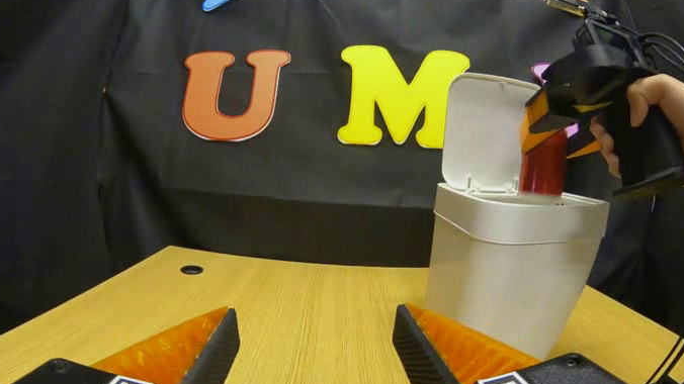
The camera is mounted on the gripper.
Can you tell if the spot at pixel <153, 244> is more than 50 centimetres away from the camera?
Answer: yes
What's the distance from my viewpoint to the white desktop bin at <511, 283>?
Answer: about 28.6 centimetres
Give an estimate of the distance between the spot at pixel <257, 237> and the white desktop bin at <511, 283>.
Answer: about 60.0 centimetres
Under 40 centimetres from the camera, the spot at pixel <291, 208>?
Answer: no
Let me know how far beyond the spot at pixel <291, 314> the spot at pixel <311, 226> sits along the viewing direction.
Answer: about 23.9 centimetres
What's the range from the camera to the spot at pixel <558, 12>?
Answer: about 73.0 centimetres
